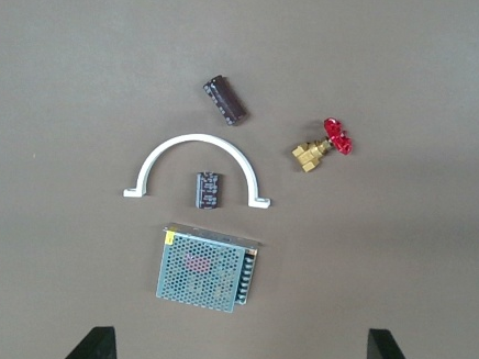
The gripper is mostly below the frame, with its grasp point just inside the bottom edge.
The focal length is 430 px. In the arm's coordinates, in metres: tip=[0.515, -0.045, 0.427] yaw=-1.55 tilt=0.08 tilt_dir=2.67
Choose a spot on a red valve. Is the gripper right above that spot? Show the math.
Red valve: pixel (338, 137)
Spot straight below the gripper: (272, 186)
Gap right in the picture ~ 0.085 m
Gap up in the picture ~ 0.067 m
Picture right, in the arm's axes = (cos(yaw), sin(yaw)) = (cos(-1.55), sin(-1.55)) = (0.021, -1.000)
Picture up, in the arm's axes = (-sin(yaw), cos(yaw)) = (1.000, 0.021)
Move = gap right * picture right + gap up * picture up = 0.085 * (0.021, -1.000) + 0.067 * (1.000, 0.021) = (0.069, -0.084) m
Goal = tip + move = (0.515, -0.045) + (0.069, -0.084) = (0.584, -0.129) m
Length of the move = sqrt(0.069**2 + (-0.084)**2) = 0.109 m
Lined up (within 0.02 m)? 0.109 >= 0.02, so no
